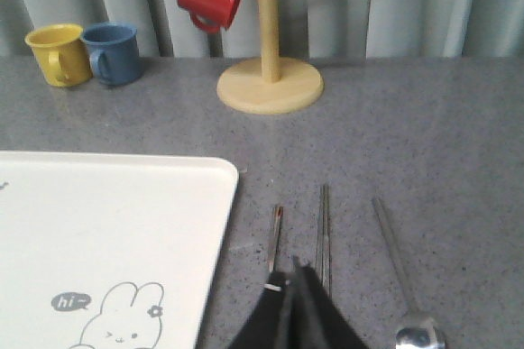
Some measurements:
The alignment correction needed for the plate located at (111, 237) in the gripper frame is 6.5 in to the left and 4.8 in down.
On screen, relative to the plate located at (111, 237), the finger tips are lower.
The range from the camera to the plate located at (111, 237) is 16.2 in.
